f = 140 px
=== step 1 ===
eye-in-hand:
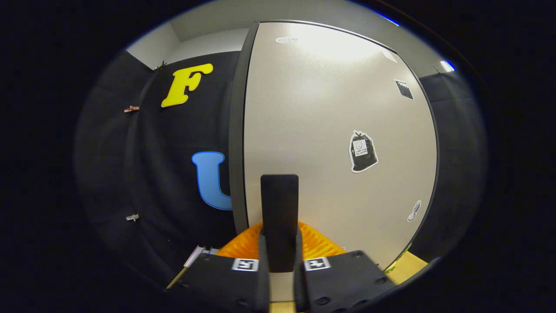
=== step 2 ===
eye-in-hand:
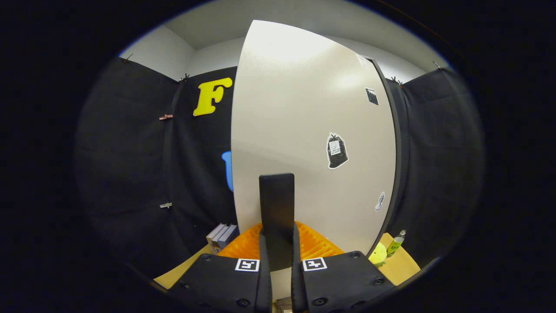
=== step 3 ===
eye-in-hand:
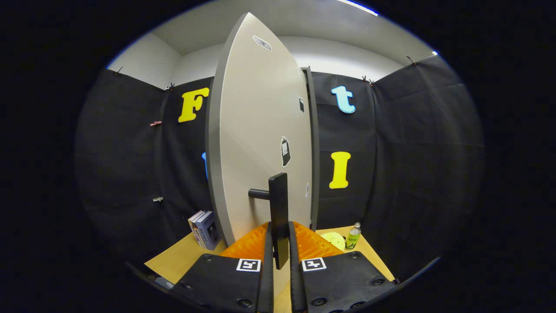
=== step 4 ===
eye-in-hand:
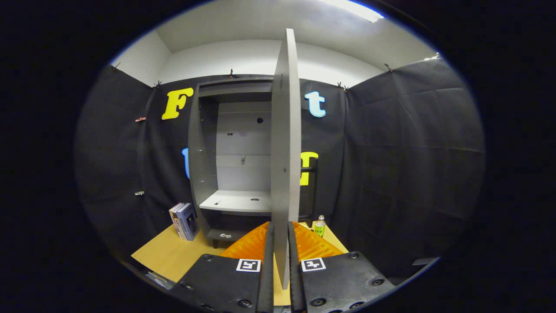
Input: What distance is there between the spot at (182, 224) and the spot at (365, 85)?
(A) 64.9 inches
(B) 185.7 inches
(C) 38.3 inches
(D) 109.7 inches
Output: A
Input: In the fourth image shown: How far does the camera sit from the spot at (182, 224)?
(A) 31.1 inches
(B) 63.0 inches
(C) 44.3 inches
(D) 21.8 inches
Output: D
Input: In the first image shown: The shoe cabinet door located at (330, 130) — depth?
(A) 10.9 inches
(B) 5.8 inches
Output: B
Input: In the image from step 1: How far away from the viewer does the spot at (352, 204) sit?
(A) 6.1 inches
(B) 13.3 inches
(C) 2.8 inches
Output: A
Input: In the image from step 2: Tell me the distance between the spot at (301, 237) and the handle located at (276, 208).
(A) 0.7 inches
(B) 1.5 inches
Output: B
